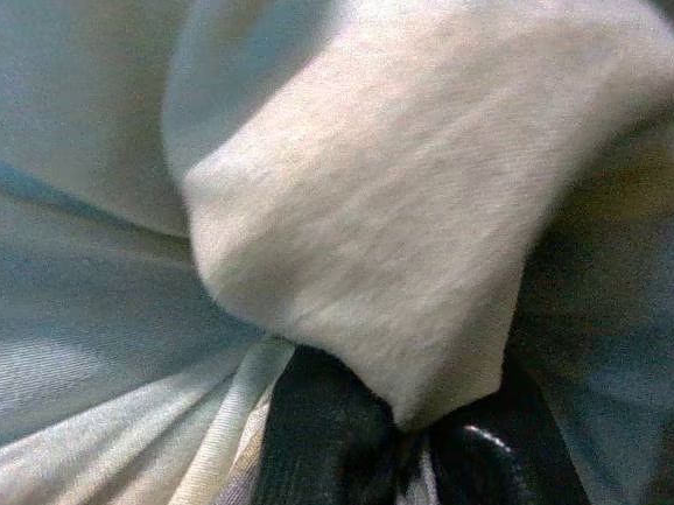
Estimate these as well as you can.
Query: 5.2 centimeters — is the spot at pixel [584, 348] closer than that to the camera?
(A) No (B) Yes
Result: A
